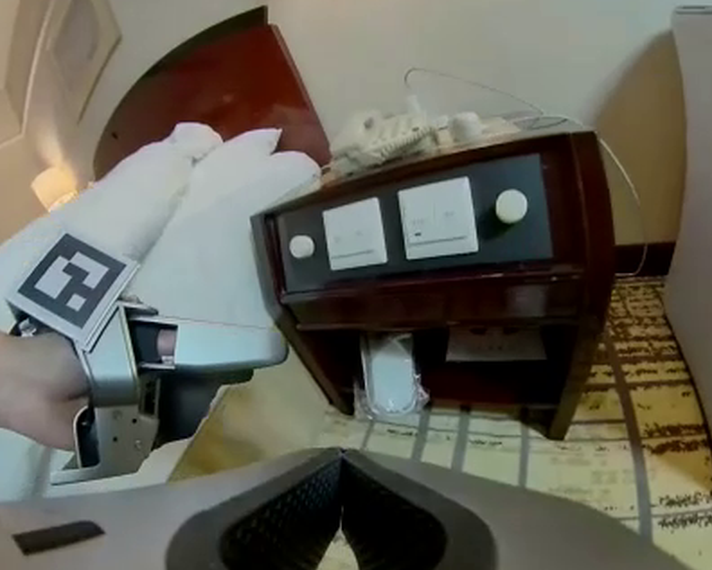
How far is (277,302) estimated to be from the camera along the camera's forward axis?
0.467 meters

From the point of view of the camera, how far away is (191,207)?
401 mm

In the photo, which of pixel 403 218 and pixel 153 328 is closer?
pixel 153 328

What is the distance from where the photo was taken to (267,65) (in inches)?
26.37

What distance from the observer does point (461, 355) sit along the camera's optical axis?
0.532 m

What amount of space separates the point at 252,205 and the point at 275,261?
0.488 feet

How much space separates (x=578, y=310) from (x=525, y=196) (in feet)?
0.479

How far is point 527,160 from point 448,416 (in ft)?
1.666

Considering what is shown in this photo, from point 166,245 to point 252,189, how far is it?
0.758 feet

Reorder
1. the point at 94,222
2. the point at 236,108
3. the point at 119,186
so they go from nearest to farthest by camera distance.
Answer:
1. the point at 94,222
2. the point at 119,186
3. the point at 236,108

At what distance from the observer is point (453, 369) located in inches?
20.10

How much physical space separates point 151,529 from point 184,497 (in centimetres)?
1.5

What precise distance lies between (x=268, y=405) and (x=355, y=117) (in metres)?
0.556

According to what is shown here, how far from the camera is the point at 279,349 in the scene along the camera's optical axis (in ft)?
0.692

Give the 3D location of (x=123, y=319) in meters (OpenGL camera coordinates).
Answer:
(-0.139, -0.018, -0.130)

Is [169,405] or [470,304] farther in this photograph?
[470,304]

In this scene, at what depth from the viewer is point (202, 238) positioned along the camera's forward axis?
403mm

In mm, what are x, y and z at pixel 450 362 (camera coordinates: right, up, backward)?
(194, -155, -527)

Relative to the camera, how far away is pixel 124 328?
12.9 cm

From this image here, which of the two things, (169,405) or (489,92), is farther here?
(489,92)

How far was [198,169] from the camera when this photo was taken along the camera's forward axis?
0.529m

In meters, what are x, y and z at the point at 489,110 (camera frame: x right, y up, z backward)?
(0.333, 0.436, -0.591)

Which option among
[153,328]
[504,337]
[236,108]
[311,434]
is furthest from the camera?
[236,108]
